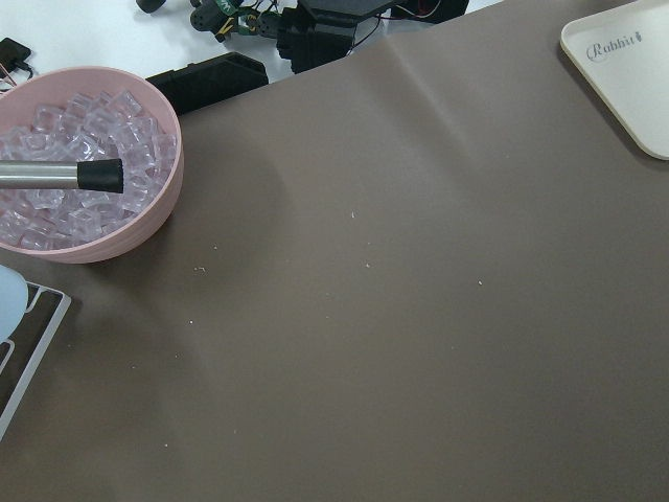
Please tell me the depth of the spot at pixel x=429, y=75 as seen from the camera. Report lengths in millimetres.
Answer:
~598 millimetres
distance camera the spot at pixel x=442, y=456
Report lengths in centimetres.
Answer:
~42.5 centimetres
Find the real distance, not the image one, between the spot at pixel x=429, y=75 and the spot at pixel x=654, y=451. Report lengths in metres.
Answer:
~0.461 metres
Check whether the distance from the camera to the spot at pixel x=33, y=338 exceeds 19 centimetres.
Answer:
yep
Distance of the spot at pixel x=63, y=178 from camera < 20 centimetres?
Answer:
nope
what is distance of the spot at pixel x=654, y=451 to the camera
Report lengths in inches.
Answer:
~16.9 inches
